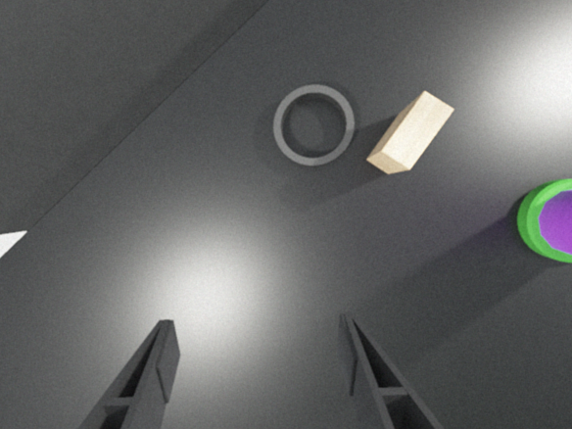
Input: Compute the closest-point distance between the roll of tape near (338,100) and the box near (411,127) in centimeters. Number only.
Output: 2.8
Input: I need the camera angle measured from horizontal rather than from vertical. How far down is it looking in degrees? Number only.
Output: 83
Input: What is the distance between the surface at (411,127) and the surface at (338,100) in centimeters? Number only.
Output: 10.4
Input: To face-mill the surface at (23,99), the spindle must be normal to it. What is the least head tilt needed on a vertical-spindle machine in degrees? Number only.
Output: 90
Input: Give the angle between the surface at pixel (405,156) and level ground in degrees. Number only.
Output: 0
